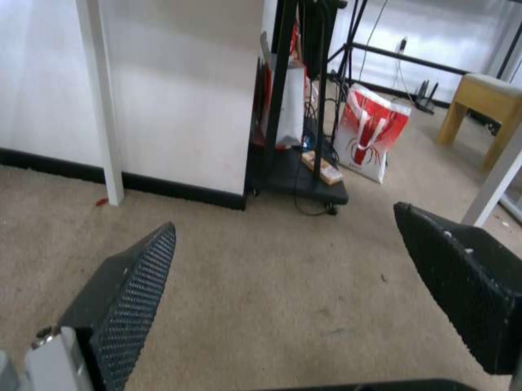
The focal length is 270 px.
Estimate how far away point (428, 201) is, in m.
1.329
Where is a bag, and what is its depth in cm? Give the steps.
Position in the image: (372, 121)
Endpoints: (339, 121), (393, 143)
Size in pixels = √((393 - 339)² + (143 - 121)²) = 58 px
Actual size ≈ 27.0 cm
Depth = focal length × actual size / size in pixels = 270 × 27.0 / 58 = 125.7 cm
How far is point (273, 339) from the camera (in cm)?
66.3
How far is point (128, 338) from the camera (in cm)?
7.9
